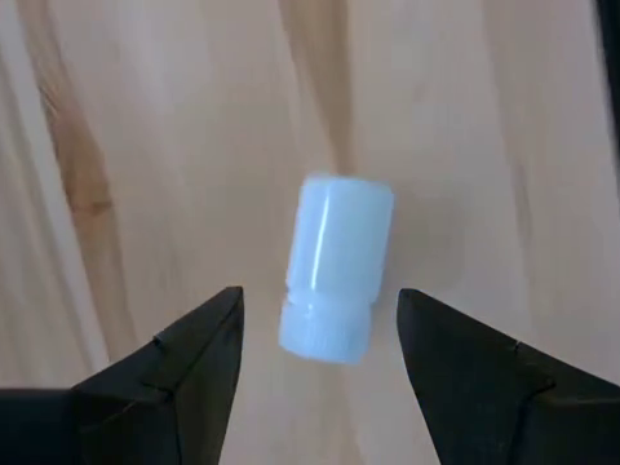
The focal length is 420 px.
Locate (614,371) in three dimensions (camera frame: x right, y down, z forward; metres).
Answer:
(0.137, 0.063, 0.193)

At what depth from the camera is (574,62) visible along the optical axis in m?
0.180

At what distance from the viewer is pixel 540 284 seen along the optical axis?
18.4 centimetres

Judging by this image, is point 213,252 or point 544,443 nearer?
point 544,443

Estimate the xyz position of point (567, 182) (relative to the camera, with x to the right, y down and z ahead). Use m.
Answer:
(0.110, -0.021, 0.183)

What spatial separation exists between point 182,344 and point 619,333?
20.2 cm

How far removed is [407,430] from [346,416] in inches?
1.09

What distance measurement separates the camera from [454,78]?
172 millimetres

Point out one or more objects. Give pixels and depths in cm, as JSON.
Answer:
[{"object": "table", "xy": [133, 154], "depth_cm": 15.3}, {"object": "white bottle", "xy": [335, 269], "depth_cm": 12.5}]

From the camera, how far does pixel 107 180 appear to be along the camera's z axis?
5.97 inches

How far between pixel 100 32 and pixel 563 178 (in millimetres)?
194

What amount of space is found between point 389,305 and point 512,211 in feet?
0.216

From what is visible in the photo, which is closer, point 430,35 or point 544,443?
point 544,443

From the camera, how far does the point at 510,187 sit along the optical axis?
17.9cm

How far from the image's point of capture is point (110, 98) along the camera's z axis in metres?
0.150

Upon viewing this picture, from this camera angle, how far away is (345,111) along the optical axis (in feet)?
0.542

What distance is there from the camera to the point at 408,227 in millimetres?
172

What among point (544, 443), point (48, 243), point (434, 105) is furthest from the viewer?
point (434, 105)
